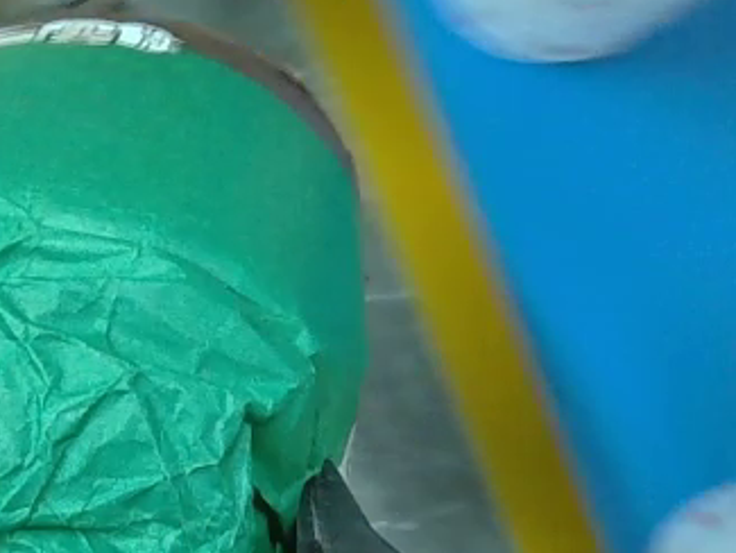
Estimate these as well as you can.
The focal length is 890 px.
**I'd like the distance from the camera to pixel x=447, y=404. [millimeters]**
Approx. 504mm

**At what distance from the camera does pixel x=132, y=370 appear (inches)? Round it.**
Approx. 4in

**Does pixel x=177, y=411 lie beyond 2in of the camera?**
Yes

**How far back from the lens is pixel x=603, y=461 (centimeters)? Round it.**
Approx. 37cm

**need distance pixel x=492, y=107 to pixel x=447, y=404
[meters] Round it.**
Approx. 0.19m

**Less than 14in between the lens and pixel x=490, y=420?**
No

